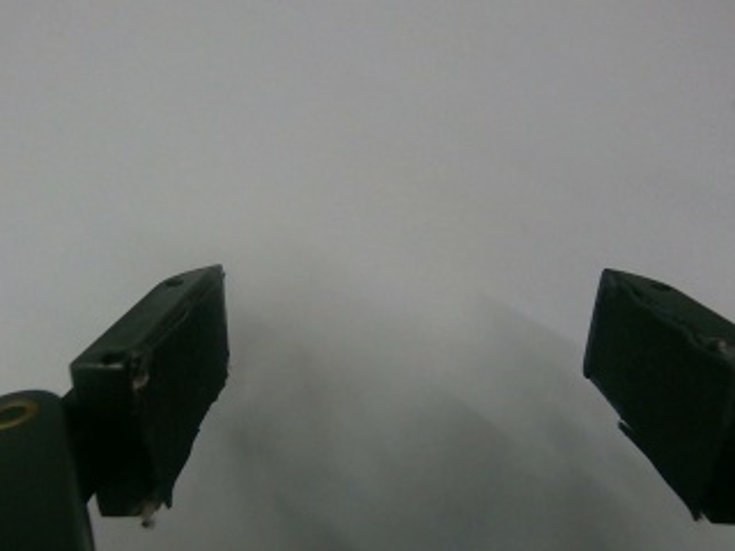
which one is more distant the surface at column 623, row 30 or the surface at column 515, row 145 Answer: surface at column 623, row 30
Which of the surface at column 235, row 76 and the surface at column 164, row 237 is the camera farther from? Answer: surface at column 235, row 76
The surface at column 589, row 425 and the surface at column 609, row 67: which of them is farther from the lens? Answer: surface at column 609, row 67
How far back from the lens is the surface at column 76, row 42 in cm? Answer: 20.2
